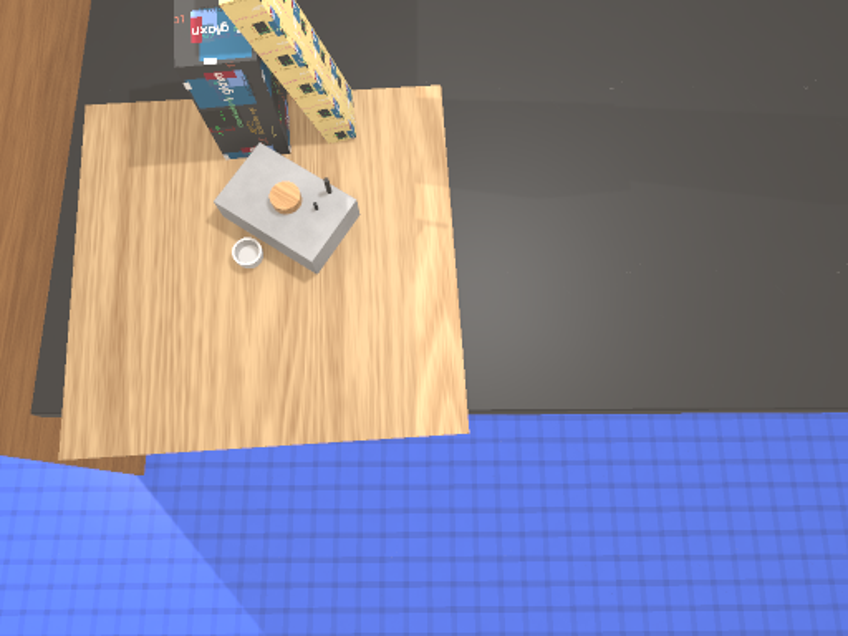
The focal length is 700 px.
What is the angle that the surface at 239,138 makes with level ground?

90 deg.

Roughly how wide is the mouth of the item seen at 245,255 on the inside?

2.8 centimeters.

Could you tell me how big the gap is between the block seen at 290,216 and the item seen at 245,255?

0.7 centimeters.

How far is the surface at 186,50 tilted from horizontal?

0 deg.

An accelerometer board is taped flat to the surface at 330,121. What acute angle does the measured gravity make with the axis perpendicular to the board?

90 deg.

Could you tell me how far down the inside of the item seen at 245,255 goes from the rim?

1.4 centimeters.

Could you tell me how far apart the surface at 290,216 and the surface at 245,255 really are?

7.5 centimeters.

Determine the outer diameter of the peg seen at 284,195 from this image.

3.4 centimeters.

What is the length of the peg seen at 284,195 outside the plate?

1.3 centimeters.

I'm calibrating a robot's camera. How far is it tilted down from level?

74 deg.

